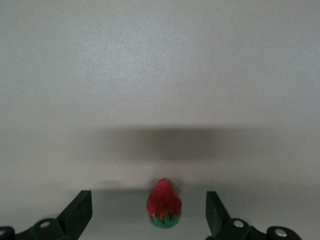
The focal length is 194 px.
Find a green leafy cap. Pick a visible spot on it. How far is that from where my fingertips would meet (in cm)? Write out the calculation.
Where the fingertips would meet: at (149, 195), depth: about 16.4 cm
Green leafy cap: at (166, 221), depth: about 15.8 cm
Ahead = object depth - fingertip depth = 15.8 - 16.4 = -0.6 cm
Right of the fingertips: about 1.4 cm
Down from the fingertips: about 2.0 cm
Total distance = sqrt(ahead^2 + right^2 + down^2) = sqrt((-0.6)^2 + 1.4^2 + 2.0^2) = 2.5 cm
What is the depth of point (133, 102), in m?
0.172
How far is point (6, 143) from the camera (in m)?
0.176
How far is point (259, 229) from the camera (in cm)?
18.7
